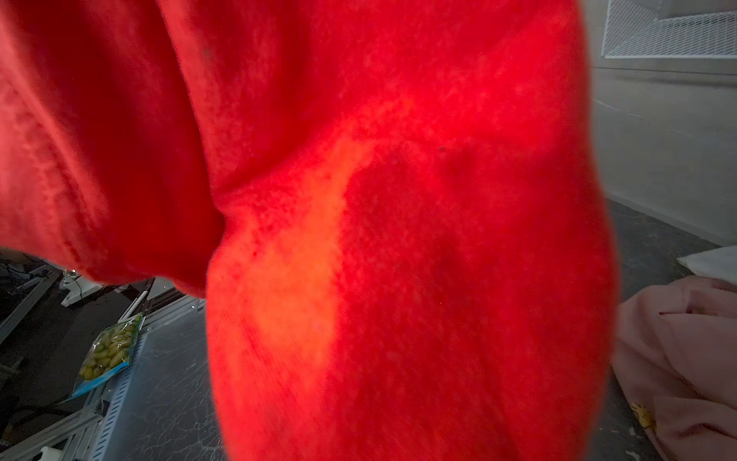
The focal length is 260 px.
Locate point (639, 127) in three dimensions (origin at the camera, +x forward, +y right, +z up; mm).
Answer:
(491, 545, 183)

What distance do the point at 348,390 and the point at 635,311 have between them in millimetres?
497

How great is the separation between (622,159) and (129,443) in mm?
1160

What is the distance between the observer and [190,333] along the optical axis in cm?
69.9

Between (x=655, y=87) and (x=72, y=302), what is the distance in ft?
6.003

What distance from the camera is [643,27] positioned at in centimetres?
39.2

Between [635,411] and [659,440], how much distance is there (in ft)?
0.091

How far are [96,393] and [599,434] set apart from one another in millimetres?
1012

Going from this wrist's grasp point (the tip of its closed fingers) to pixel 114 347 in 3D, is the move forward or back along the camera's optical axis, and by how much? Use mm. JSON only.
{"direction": "forward", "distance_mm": 594}

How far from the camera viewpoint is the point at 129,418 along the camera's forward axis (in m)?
0.574

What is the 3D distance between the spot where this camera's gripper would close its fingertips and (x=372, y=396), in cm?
2.2

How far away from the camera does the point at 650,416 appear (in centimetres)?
30.8

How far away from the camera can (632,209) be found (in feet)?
1.701

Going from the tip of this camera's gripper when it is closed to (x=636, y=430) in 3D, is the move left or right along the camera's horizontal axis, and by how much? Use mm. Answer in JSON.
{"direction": "right", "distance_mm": 349}

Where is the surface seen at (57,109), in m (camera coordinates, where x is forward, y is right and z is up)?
(0.076, -0.087, 0.033)

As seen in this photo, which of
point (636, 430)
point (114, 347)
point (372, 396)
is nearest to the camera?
point (372, 396)

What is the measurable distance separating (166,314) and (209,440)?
0.457 meters

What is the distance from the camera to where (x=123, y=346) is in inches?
27.30

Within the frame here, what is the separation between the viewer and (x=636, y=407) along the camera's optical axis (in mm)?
319

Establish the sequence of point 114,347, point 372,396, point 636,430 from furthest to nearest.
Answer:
point 114,347 > point 636,430 > point 372,396

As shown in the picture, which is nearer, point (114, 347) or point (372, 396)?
point (372, 396)

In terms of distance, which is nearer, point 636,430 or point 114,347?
point 636,430

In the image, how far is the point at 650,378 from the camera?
0.327 m

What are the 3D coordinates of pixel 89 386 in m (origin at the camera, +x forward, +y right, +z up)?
(0.638, -0.654, -0.363)

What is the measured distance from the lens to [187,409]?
0.539 metres
